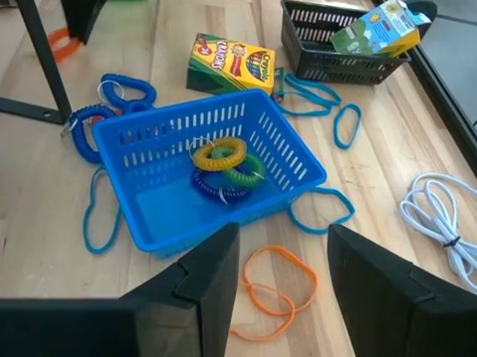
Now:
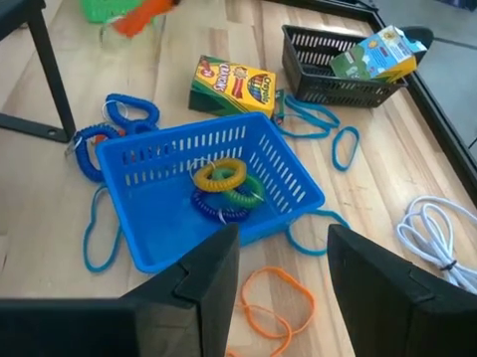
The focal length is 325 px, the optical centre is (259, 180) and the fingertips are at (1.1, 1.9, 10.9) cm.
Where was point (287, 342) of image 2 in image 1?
[290, 320]
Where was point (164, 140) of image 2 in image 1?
[162, 119]
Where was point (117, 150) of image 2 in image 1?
[113, 130]
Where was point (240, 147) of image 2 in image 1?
[239, 126]
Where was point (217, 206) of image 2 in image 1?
[217, 185]
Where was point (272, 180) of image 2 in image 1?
[273, 158]
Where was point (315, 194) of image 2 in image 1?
[317, 171]
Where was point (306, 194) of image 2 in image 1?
[307, 172]
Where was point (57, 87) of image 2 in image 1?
[49, 66]
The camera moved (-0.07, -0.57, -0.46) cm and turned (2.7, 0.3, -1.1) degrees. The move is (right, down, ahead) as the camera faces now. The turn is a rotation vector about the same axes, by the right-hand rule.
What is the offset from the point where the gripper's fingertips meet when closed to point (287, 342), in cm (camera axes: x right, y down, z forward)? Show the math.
Same point in image 1: (290, 320)
Lens distortion: small
Corrected for the turn = (290, 320) rotated by (-2.7, -0.3, 1.1) degrees = (286, 339)
Shift in y = 339 - 342 = -3 px, too small to triangulate
Depth by eye: about 24.3 cm
Right of the camera: about 2.2 cm
Down from the camera: about 12.3 cm
Offset = (right, down, depth) - fingertips = (2.2, 12.3, 24.3) - (1.1, 1.9, 10.9) = (1.1, 10.4, 13.4) cm
Between the fingers? no
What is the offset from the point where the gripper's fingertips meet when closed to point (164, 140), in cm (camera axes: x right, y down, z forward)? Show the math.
Same point in image 1: (162, 119)
Lens distortion: small
Corrected for the turn = (162, 119) rotated by (-2.7, -0.3, 1.1) degrees = (162, 133)
Shift in y = 133 - 140 = -7 px, too small to triangulate
Depth by eye: about 27.2 cm
Right of the camera = (x - centre x) * depth / focal length = (164 - 259) * 27.2 / 325 = -8.0 cm
Down from the camera = (y - centre y) * depth / focal length = (140 - 180) * 27.2 / 325 = -3.3 cm
Offset = (right, down, depth) - fingertips = (-8.0, -3.3, 27.2) - (1.1, 1.9, 10.9) = (-9.1, -5.2, 16.3) cm
Between the fingers? no
